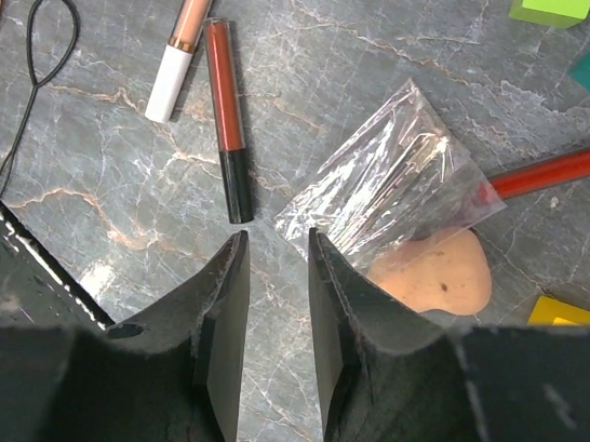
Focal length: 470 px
In an image editor, if I drag the white cap at [175, 61] horizontally until it overlaps the gripper, which direction, right or left, do I drag?
Answer:
Right.
Turning the camera which way, left or right, would fail to move the white cap at [175, 61] toward the centre of the frame?
Answer:
Right.
